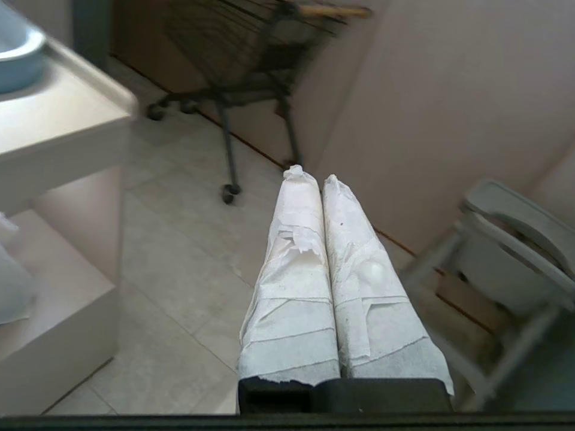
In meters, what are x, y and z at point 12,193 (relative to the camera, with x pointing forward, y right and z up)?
(0.566, -0.403, 0.033)

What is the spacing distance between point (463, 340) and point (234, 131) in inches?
63.39

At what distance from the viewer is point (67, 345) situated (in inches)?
37.87

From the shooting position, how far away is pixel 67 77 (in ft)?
2.214

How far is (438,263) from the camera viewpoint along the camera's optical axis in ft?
4.126

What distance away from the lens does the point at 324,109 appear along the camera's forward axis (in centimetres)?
186.1

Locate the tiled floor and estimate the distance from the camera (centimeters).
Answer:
(182, 252), 163.0 centimeters

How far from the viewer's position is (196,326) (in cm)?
142.9

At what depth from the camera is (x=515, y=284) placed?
117.2cm

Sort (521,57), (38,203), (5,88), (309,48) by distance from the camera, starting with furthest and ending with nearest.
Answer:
1. (309,48)
2. (521,57)
3. (38,203)
4. (5,88)

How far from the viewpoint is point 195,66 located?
2.115 meters

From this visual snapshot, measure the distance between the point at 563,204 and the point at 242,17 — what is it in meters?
1.530

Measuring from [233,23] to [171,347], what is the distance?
4.699ft

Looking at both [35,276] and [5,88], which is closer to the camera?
[5,88]

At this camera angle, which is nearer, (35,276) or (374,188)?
(35,276)

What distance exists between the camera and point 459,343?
5.588 feet

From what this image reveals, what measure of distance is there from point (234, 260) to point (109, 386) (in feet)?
2.267

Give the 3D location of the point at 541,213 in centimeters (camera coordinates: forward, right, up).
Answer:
(132.5, 87.2, 0.7)
